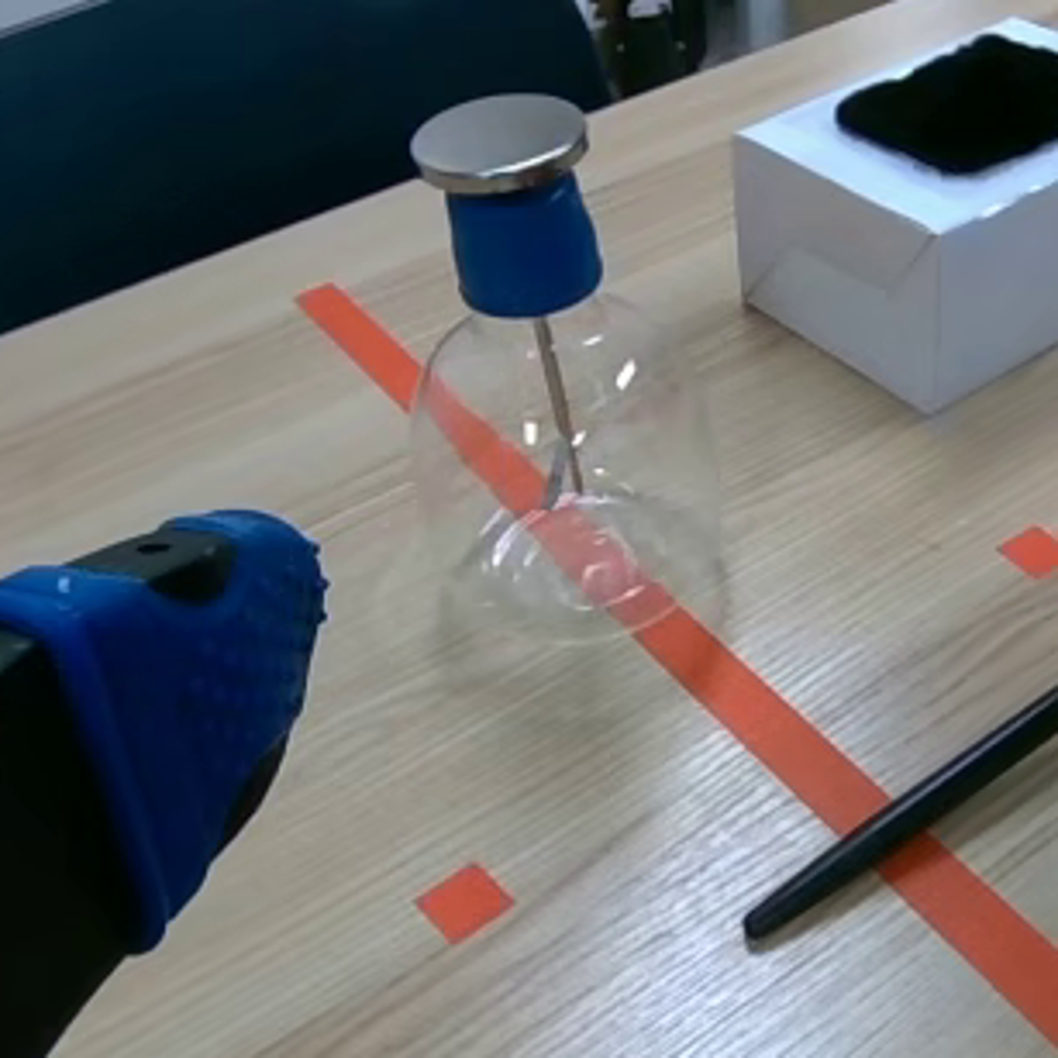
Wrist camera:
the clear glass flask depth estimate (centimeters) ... 39
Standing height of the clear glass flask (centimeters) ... 15
